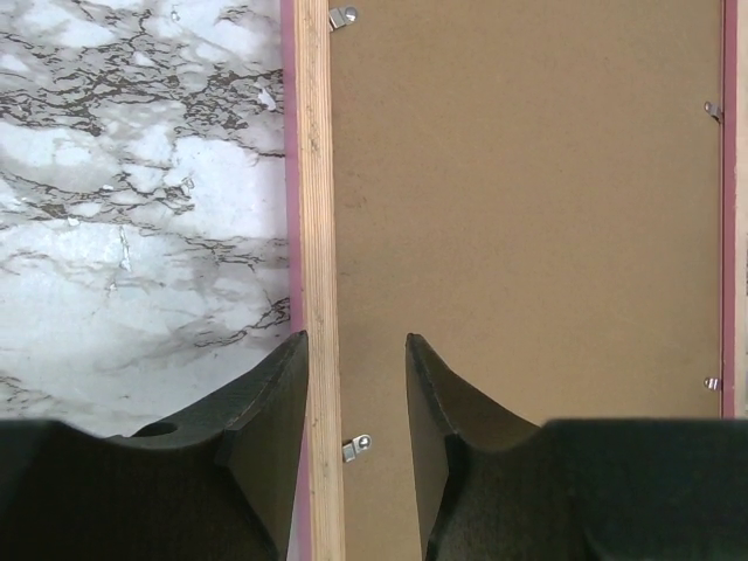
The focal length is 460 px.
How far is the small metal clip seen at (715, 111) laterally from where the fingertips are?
251 millimeters to the right
